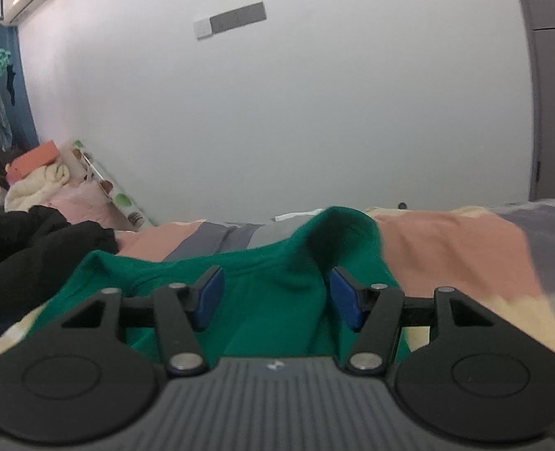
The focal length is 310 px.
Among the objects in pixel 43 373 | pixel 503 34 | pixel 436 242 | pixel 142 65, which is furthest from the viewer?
pixel 142 65

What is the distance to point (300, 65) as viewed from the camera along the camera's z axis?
1.330 meters

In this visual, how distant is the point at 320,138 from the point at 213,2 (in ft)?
2.943

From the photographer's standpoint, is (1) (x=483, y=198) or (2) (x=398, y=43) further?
(1) (x=483, y=198)

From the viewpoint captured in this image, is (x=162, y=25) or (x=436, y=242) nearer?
(x=436, y=242)

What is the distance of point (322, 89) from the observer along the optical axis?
53.90 inches

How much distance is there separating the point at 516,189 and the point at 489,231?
5.070 feet

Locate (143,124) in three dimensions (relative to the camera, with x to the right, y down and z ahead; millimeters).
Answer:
(-781, -574, 1597)

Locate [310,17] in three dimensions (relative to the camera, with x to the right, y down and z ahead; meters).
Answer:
(0.156, -0.970, 1.206)

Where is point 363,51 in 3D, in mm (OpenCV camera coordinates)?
(411, -815, 1244)

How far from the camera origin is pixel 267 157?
62.35 inches

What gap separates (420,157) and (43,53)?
2.544 meters

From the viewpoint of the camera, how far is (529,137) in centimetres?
124.6

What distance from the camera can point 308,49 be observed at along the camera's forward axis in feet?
4.216

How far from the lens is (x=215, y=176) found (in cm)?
168.2

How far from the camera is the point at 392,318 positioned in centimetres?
7.8

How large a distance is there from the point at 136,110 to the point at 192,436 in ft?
6.074

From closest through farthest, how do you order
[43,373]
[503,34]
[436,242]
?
[43,373]
[436,242]
[503,34]

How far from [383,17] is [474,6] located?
0.516 m

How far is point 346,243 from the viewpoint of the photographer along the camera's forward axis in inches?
10.63

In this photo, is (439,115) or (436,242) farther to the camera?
(439,115)

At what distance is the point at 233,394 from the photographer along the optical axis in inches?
1.98

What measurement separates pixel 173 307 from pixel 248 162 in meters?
1.575
